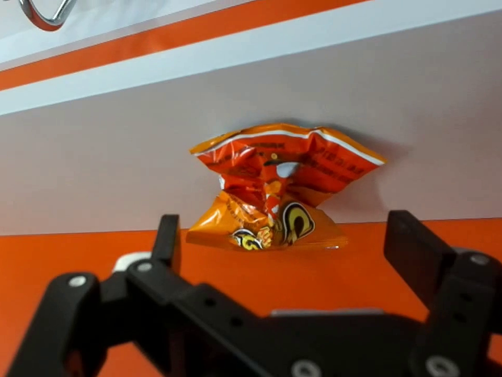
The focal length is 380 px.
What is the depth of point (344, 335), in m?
0.085
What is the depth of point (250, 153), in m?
0.222
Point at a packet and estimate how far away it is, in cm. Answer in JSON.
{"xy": [285, 165], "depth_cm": 22.3}
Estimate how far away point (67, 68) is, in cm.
72.6
